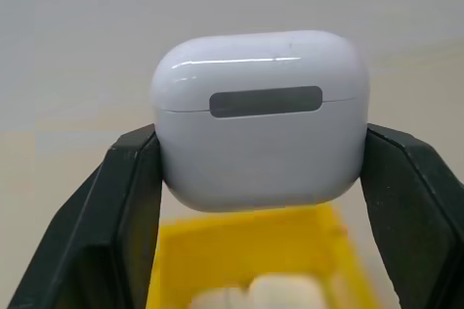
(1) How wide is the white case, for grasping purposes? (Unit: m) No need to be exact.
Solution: 0.05 m wide.
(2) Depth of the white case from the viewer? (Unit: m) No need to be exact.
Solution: It's roughly 0.08 m from the lens.
